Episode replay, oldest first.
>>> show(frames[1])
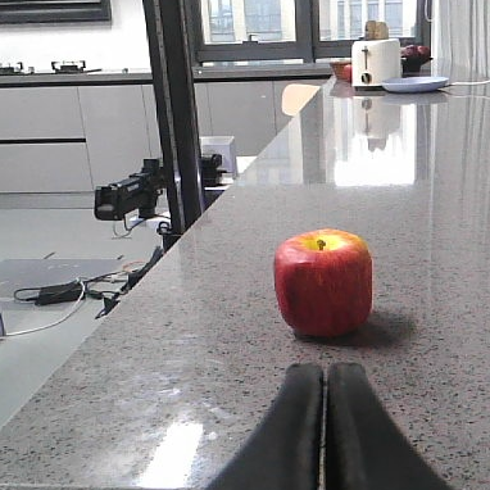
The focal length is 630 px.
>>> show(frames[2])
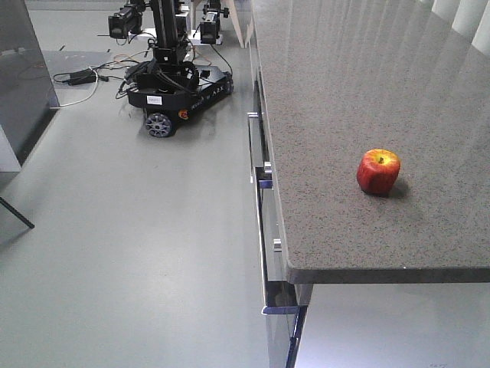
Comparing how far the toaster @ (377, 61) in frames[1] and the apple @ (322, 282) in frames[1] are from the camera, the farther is the toaster.
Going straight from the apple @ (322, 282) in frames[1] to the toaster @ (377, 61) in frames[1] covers 1.9 metres.
